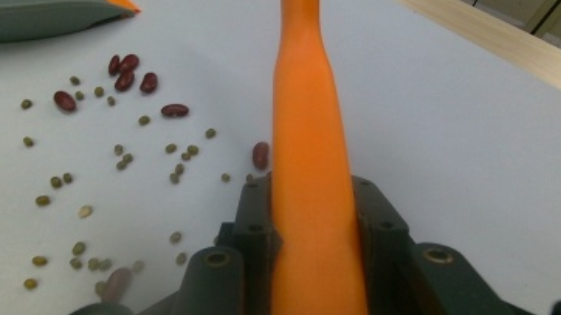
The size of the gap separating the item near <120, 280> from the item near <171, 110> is 86 mm.
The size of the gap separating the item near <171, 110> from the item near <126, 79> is 29 mm.
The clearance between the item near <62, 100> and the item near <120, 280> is 97 mm.
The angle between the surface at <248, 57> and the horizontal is 0 degrees.
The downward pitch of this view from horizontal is 52 degrees.
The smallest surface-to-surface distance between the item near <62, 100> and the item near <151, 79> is 35 mm.
